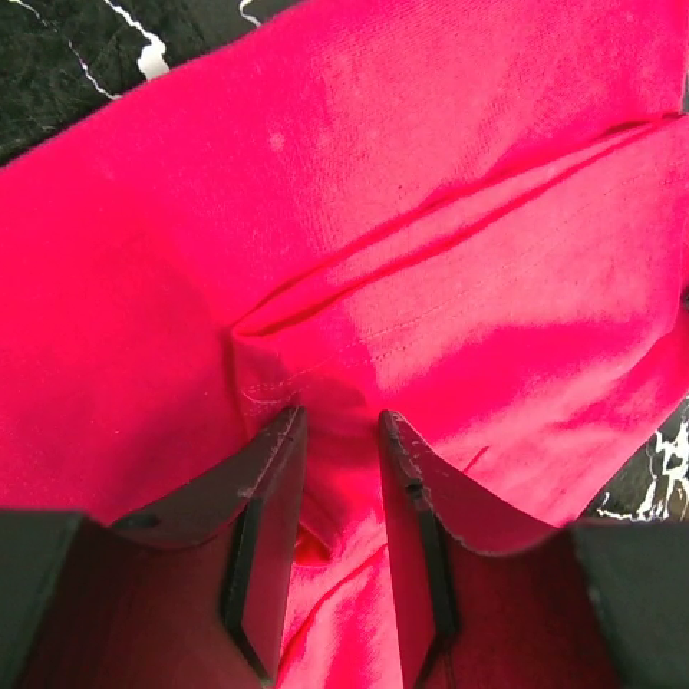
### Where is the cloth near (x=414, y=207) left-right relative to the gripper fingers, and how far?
0.9 inches right.

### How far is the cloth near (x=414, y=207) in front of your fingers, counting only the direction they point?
2.3 inches.

